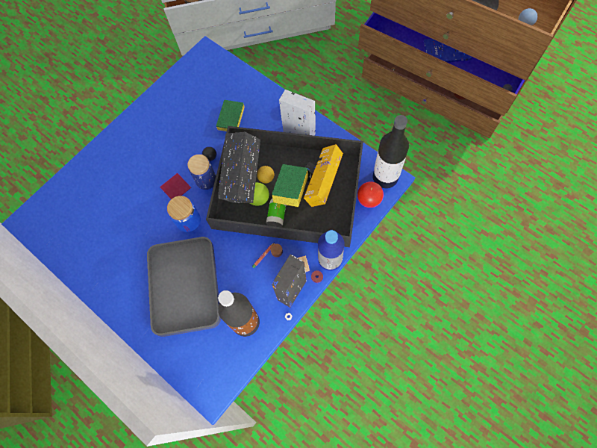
What's the depth to the ball near (210,153)? -> 4.8ft
What depth does the camera see the tile near (175,187) at? -> 4.8ft
Compute the depth of the cylinder near (276,250) in camera coordinates. -> 4.5ft
Work out how much farther the surface at (410,170) lies from the camera than the box near (297,113) does. -> 3.3ft
